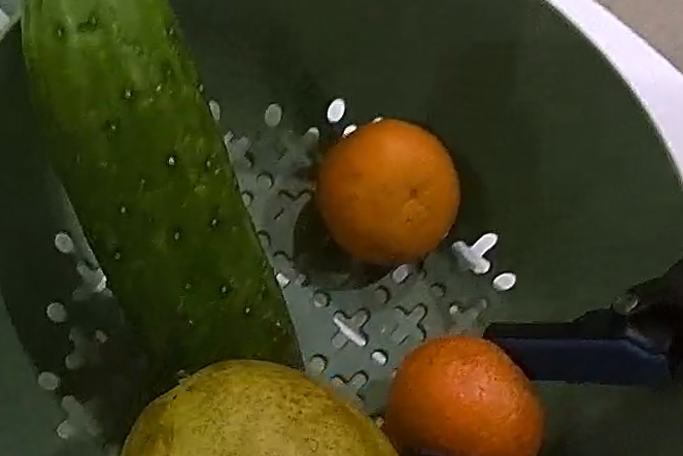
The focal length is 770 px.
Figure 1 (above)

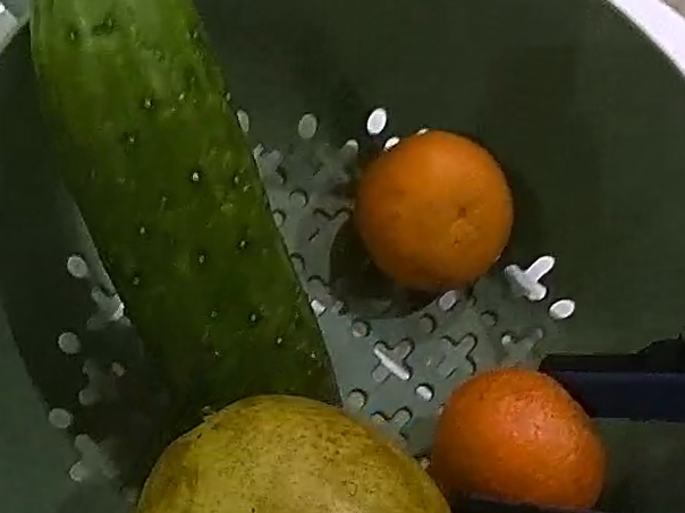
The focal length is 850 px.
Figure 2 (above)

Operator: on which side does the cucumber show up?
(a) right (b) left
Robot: b
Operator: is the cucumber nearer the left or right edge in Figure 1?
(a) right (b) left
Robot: b
